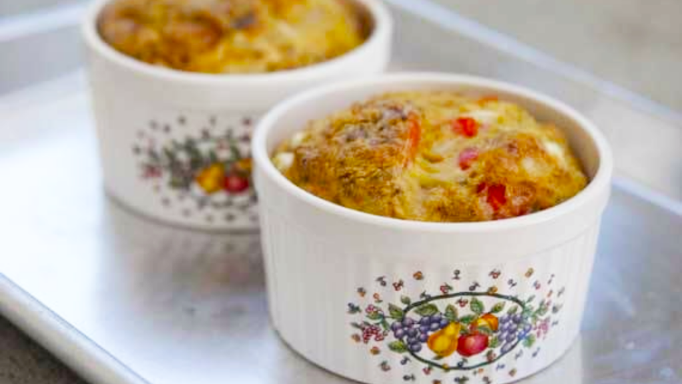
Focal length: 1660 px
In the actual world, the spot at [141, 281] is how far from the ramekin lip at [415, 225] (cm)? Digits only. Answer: 11.6
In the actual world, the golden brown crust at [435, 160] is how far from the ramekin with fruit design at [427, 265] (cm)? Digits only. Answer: 4.1
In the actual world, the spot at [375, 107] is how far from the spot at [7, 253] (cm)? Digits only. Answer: 13.0
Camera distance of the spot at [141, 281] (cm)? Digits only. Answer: 51.9
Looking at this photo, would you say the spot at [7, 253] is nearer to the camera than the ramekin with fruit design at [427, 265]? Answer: No.
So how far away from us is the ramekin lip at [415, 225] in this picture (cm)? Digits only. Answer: 43.9
